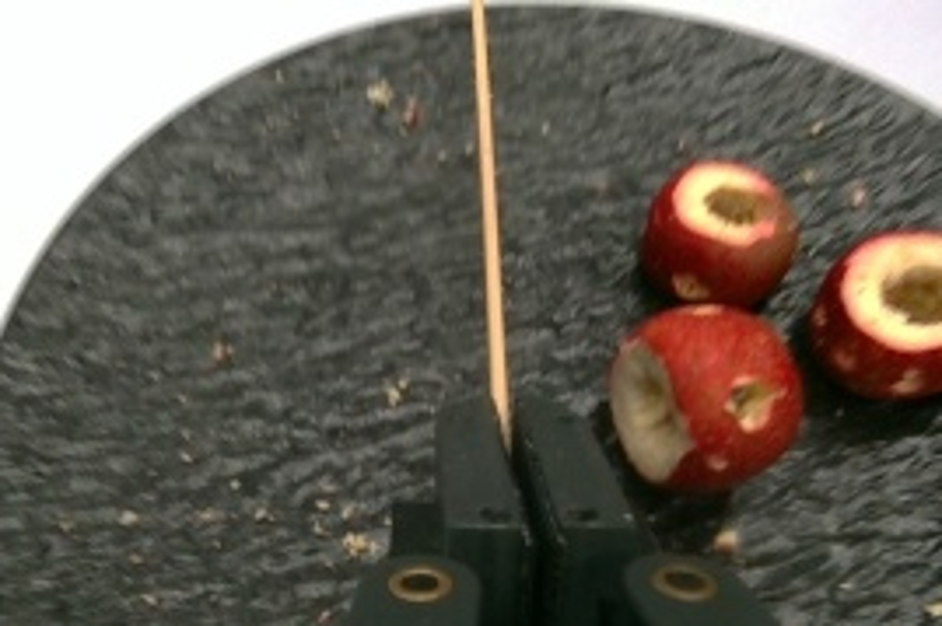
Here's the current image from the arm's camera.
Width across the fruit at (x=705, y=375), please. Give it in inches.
approx. 1.2 in
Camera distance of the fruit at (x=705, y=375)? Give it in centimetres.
approx. 11.2 cm
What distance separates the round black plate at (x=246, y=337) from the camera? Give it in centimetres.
approx. 14.4 cm
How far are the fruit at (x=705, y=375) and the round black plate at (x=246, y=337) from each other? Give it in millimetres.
approx. 82 mm
